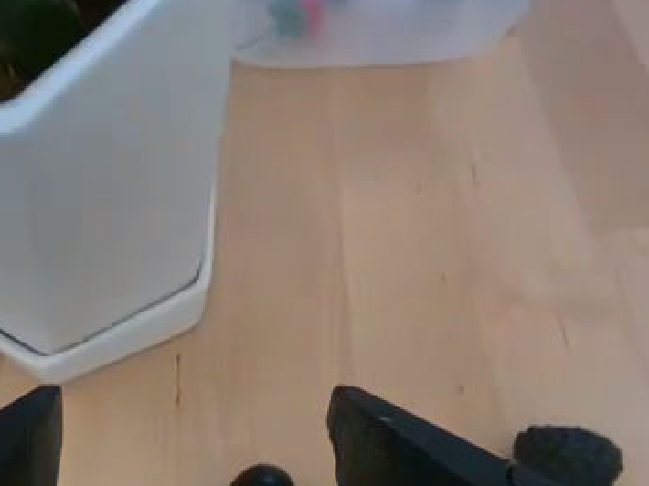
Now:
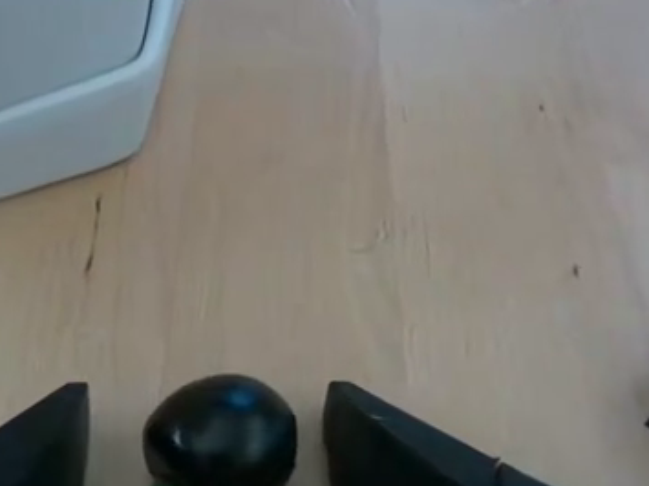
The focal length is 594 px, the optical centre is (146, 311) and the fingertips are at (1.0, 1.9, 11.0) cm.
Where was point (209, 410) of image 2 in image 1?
out of view
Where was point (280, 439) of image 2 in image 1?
out of view
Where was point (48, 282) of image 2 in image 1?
[155, 410]
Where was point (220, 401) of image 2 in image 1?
[259, 481]
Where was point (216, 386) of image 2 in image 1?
[256, 472]
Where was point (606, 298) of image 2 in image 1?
[478, 406]
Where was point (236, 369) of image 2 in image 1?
[266, 461]
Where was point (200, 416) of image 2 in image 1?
out of view
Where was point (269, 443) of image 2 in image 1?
out of view
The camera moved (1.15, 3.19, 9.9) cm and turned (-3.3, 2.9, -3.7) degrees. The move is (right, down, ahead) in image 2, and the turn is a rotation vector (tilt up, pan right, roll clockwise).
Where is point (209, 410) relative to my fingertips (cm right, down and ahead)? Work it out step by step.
Same point in image 1: out of view, so can't triangulate
Estimated depth ≈ 9.7 cm
Right of the camera = (x − centre x) × depth ÷ focal length = (209 − 146) × 9.7 ÷ 594 = 1.0 cm
Down from the camera = (y − centre y) × depth ÷ focal length = (410 − 311) × 9.7 ÷ 594 = 1.6 cm
From the fingertips = (right, down, depth) − fingertips = (1.0, 1.6, 9.7) − (1.0, 1.9, 11.0) = (0.0, -0.3, -1.3) cm
Between the fingers? yes
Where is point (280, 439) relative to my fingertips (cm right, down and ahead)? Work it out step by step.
Same point in image 1: out of view, so can't triangulate
Estimated depth ≈ 9.6 cm
Right of the camera = (x − centre x) × depth ÷ focal length = (280 − 146) × 9.6 ÷ 594 = 2.2 cm
Down from the camera = (y − centre y) × depth ÷ focal length = (439 − 311) × 9.6 ÷ 594 = 2.1 cm
From the fingertips = (right, down, depth) − fingertips = (2.2, 2.1, 9.6) − (1.0, 1.9, 11.0) = (1.2, 0.2, -1.4) cm
Between the fingers? yes
